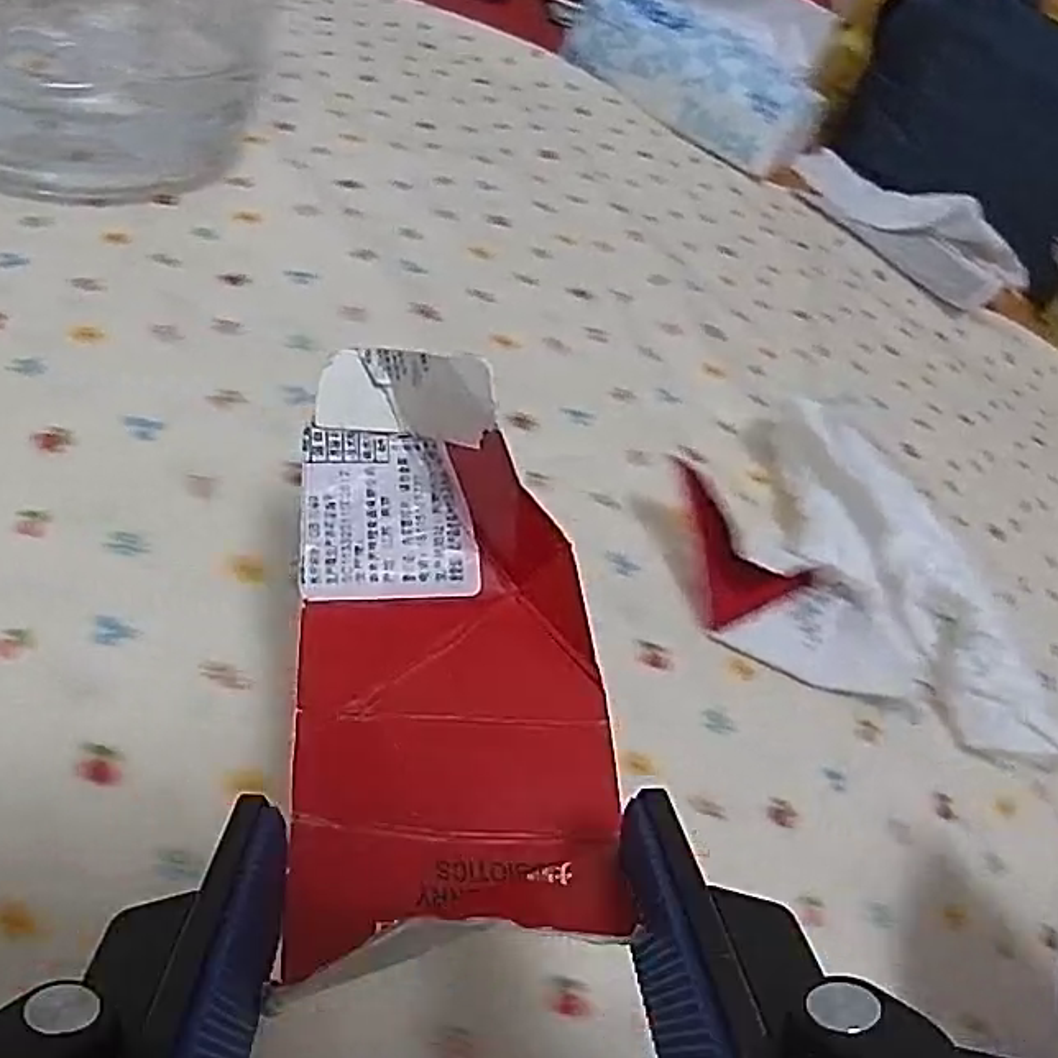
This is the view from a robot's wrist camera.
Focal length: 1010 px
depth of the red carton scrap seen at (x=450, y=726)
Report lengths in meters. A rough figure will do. ~0.14 meters
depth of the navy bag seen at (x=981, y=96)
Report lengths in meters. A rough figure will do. ~0.55 meters
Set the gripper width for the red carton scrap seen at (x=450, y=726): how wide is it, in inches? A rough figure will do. ~2 inches
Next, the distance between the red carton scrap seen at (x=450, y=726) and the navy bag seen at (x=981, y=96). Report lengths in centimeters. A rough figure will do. ~64 centimeters
